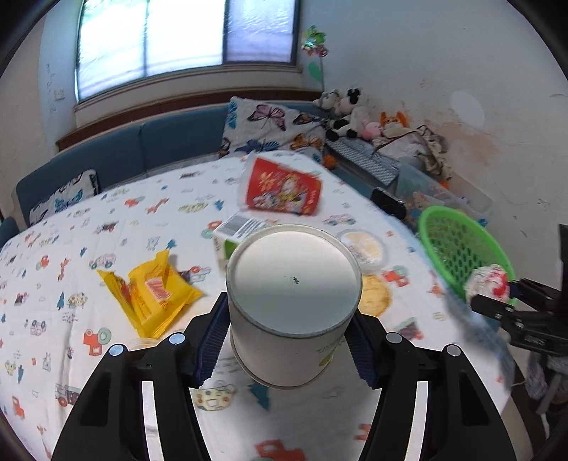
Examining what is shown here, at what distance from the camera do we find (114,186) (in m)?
0.93

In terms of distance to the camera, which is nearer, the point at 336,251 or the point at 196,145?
the point at 336,251

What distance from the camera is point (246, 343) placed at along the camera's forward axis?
0.09m

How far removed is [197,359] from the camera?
0.215ft

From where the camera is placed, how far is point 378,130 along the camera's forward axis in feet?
3.30

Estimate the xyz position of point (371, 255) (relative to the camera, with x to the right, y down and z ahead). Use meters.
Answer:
(0.104, 0.016, 0.244)

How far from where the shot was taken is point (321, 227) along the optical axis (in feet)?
1.05

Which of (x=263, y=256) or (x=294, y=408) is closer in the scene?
(x=263, y=256)

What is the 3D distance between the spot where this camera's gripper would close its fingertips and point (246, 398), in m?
0.10

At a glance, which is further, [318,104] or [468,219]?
[318,104]

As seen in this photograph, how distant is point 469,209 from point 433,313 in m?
0.58

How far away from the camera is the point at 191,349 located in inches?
2.74

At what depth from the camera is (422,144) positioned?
2.676 ft

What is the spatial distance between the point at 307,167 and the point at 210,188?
0.22 m

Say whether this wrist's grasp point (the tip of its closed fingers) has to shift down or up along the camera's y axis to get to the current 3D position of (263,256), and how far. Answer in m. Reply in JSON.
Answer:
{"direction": "up", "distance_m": 0.029}

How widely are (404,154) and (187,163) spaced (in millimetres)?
1129

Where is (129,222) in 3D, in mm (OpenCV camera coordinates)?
(-263, -32, 306)

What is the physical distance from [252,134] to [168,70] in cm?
119.1

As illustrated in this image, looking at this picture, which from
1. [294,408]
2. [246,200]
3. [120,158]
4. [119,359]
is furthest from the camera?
[120,158]

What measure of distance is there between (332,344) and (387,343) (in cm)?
2.3

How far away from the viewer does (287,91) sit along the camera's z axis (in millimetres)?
1331

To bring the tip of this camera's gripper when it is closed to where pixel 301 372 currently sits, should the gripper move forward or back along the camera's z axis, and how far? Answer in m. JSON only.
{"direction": "back", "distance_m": 0.034}

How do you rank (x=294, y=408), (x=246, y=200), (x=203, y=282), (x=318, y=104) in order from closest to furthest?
(x=294, y=408) < (x=203, y=282) < (x=246, y=200) < (x=318, y=104)

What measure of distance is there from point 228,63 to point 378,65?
1.25 metres

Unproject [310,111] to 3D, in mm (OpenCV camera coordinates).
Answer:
(173, -821, 1205)

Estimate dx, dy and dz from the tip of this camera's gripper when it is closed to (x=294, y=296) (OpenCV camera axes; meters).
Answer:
(0.004, -0.015, -0.052)

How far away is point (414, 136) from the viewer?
2.752 ft
